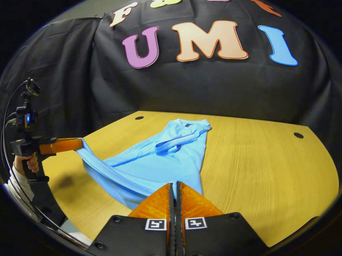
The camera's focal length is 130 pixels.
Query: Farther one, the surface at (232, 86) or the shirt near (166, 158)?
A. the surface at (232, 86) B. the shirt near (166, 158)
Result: A
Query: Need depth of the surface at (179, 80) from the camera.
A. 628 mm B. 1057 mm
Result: A
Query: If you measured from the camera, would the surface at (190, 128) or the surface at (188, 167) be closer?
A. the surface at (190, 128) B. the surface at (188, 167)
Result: B
